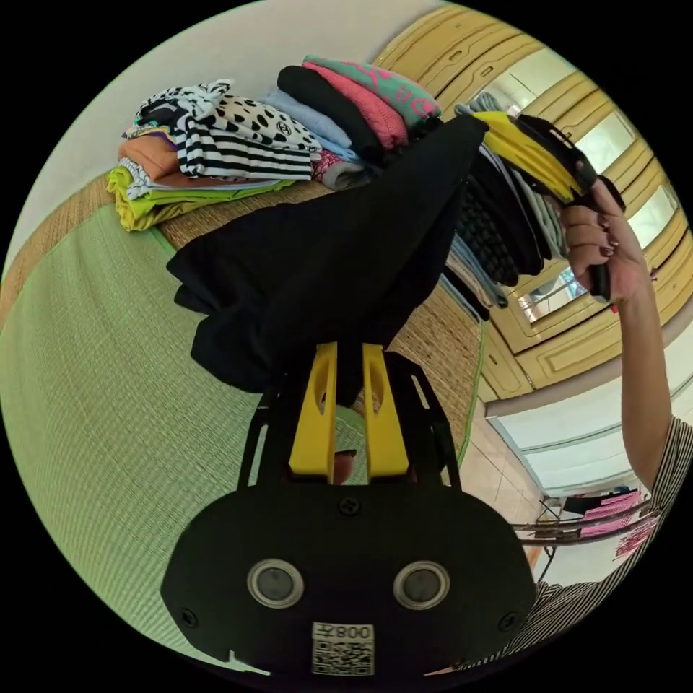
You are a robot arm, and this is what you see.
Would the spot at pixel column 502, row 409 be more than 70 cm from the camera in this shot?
Yep.
